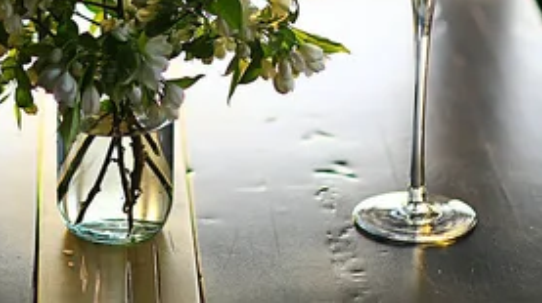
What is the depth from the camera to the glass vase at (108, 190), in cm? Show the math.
Opposite edges: (116, 136), (116, 244)
Physical span parallel to the image plane ≈ 8.3 cm
Apparent span = 244 - 136 = 108 px
Focal length ≈ 2890 px
Distance = focal length * physical span / apparent span = 2890 * 8.3 / 108 = 222.1 cm
